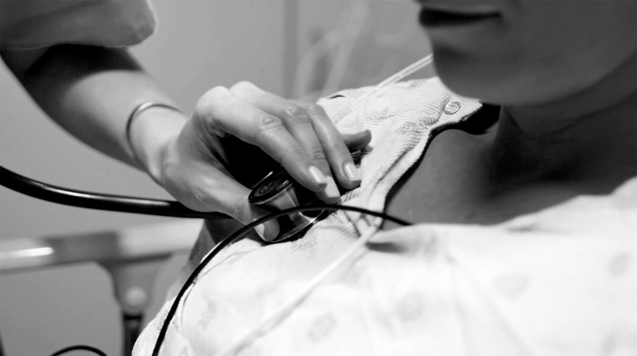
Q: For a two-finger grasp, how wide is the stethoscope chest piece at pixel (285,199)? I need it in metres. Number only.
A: 0.042
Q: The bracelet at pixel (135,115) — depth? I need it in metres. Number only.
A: 0.899
